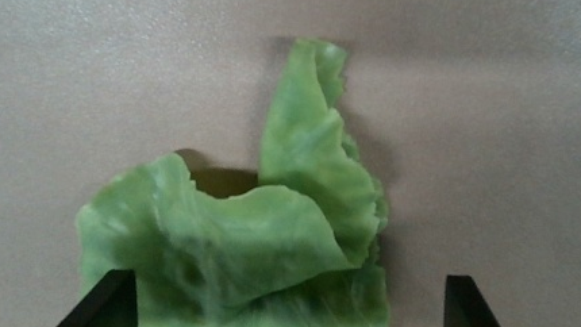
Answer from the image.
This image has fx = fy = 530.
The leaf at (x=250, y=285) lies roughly 1.7 cm from the fingertips.
